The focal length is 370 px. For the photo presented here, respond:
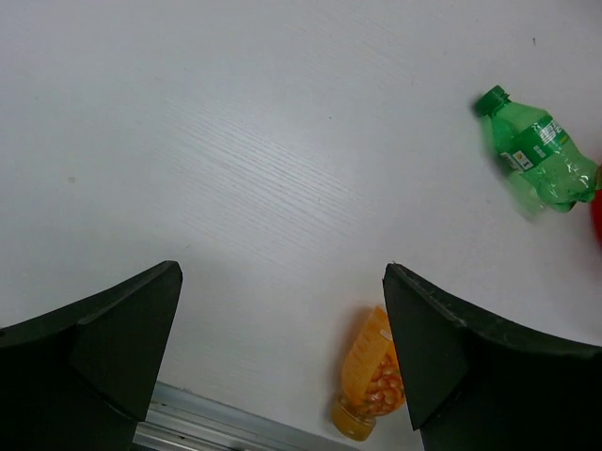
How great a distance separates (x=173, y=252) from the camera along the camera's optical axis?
0.325 metres

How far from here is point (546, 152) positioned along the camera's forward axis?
383mm

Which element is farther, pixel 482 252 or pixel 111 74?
pixel 482 252

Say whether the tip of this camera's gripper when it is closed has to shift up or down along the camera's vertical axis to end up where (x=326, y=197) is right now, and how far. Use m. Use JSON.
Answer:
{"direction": "up", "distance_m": 0.048}

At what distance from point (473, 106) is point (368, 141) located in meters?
0.147

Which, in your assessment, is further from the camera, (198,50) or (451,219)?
(451,219)

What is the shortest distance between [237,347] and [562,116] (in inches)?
19.09

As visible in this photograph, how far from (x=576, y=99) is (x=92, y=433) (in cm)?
60.5

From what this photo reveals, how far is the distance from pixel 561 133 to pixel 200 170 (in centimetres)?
37.2

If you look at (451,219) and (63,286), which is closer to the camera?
(63,286)

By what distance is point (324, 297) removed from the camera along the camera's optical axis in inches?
14.29

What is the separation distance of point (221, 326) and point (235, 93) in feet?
0.712

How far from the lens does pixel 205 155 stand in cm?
33.7

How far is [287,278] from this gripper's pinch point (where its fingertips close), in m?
0.206

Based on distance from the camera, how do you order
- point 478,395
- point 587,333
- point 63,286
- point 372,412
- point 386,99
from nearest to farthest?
point 478,395 < point 63,286 < point 372,412 < point 386,99 < point 587,333

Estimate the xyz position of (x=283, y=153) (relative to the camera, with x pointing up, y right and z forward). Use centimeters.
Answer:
(7.3, -1.0, 35.8)

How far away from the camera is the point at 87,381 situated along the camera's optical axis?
3.34 inches

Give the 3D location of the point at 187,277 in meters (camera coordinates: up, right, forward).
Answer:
(-0.043, -0.094, 0.328)

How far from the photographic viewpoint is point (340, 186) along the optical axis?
37.4 cm

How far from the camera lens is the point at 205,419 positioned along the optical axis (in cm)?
32.9

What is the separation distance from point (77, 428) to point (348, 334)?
12.23 inches

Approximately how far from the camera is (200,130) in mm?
337

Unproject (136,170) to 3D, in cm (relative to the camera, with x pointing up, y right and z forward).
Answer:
(5.1, -13.7, 32.0)

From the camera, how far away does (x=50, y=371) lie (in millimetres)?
72

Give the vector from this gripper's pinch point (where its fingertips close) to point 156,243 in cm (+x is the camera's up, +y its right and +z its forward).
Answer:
(0.4, -11.4, 17.2)

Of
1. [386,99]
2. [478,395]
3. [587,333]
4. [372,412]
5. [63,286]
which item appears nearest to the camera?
[478,395]

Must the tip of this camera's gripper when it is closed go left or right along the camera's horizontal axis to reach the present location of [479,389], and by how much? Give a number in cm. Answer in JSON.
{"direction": "right", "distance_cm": 4.2}
